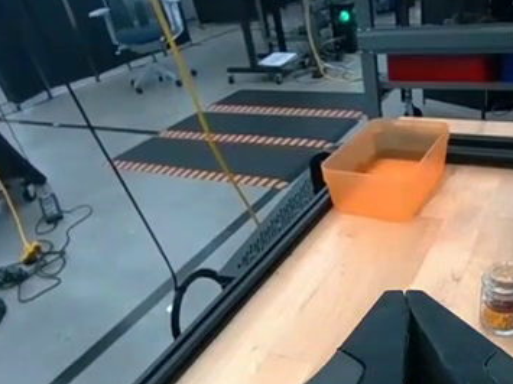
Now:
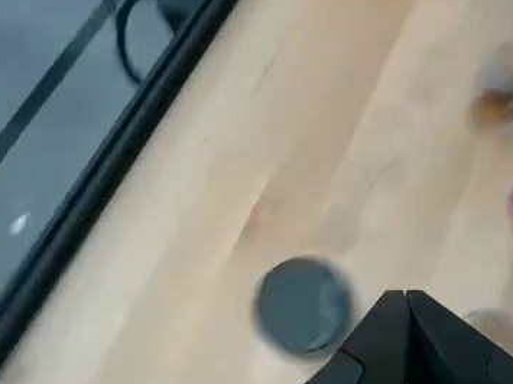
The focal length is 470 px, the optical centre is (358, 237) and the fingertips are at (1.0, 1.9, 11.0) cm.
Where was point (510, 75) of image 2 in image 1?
[507, 285]
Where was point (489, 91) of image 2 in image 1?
[495, 301]
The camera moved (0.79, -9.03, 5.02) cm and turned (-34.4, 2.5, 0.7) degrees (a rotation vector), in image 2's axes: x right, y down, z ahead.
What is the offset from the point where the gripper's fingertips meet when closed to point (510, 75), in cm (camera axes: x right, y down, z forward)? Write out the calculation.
In image 1: (507, 285)
Lens distortion: small
With the camera's turn undone = (507, 285) rotated by (34.4, -2.5, -0.7) degrees = (501, -20)
Parallax in y = -20 - 75 = -95 px
Pixels from centre = -20 - 237 = -257 px
Depth = (focal length · move down - pixels from centre · move ahead) / parallax = (470 · (-9.03) - (-257) · 5.02) / (-95) = (-4244.1 - (-1290.14)) / (-95) = -2953.96 / (-95) = 31.1 cm
Right of the camera ≈ 10.2 cm
Down from the camera ≈ -10.8 cm
Offset = (right, down, depth) - fingertips = (10.2, -10.8, 31.1) - (1.0, 1.9, 11.0) = (9.2, -12.7, 20.1) cm
If I closed now, would that point be between the fingertips? no
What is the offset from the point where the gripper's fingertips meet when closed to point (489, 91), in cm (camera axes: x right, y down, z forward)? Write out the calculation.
In image 1: (495, 301)
Lens distortion: small
With the camera's turn undone = (495, 301) rotated by (34.4, -2.5, -0.7) degrees = (485, 0)
Parallax in y = 0 - 91 = -91 px
Pixels from centre = 0 - 237 = -237 px
Depth = (focal length · move down - pixels from centre · move ahead) / parallax = (470 · (-9.03) - (-237) · 5.02) / (-91) = (-4244.1 - (-1189.74)) / (-91) = -3054.36 / (-91) = 33.6 cm
Right of the camera = (x - centre x) · depth / focal length = (489 - 358) · 33.6 / 470 = 9.4 cm
Down from the camera = (y - centre y) · depth / focal length = (91 - 237) · 33.6 / 470 = -10.4 cm
Offset = (right, down, depth) - fingertips = (9.4, -10.4, 33.6) - (1.0, 1.9, 11.0) = (8.4, -12.3, 22.6) cm
If I closed now, would that point be between the fingertips? no
